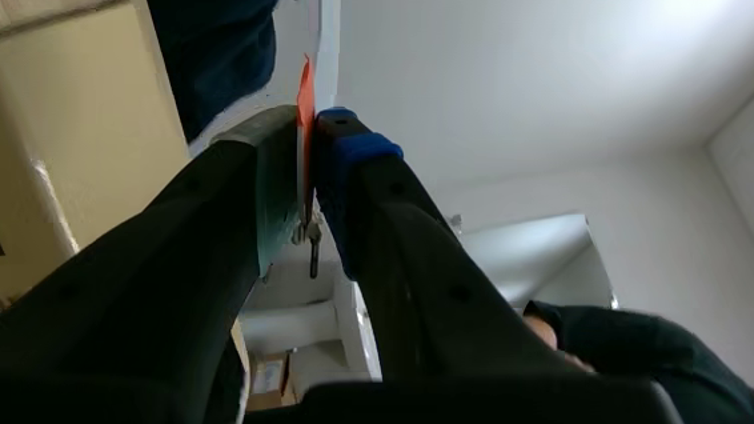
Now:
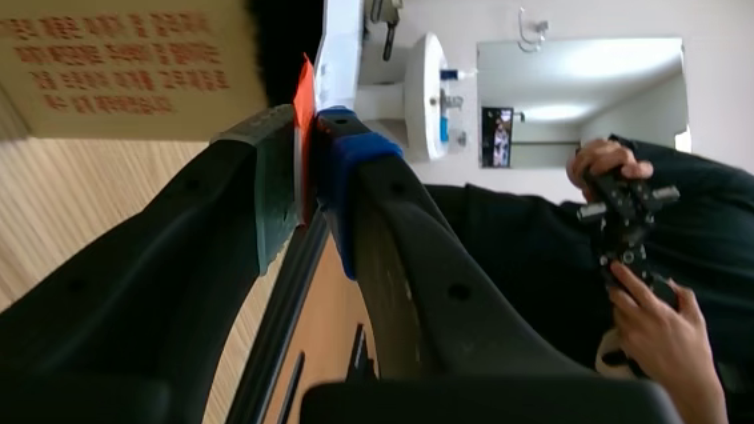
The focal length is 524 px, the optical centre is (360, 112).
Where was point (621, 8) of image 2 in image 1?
[522, 193]
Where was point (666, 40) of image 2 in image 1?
[570, 217]
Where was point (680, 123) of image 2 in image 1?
[605, 292]
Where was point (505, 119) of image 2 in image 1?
hidden
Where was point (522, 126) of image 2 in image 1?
hidden
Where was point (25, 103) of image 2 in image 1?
out of view
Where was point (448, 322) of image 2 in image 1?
on the gripper
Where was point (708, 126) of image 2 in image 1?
[630, 291]
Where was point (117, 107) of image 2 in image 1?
out of view
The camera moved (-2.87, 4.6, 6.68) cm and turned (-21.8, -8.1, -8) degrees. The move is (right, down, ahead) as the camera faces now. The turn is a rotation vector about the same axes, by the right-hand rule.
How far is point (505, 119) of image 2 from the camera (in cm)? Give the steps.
Same point in image 1: hidden, so can't triangulate
Depth ≈ 260.9 cm
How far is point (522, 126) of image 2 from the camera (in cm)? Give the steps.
Same point in image 1: hidden, so can't triangulate
Depth ≈ 260.9 cm
